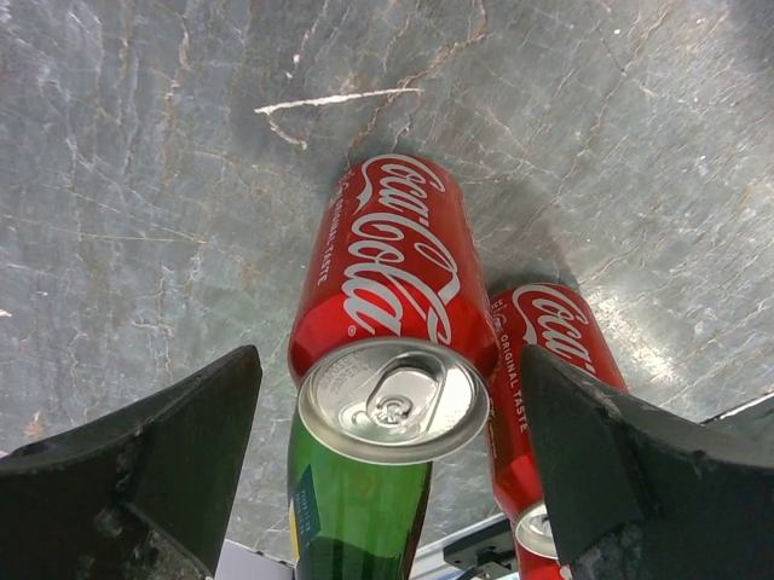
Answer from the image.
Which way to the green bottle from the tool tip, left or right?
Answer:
left
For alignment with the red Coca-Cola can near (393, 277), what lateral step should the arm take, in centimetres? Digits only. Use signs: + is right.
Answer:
+0.2
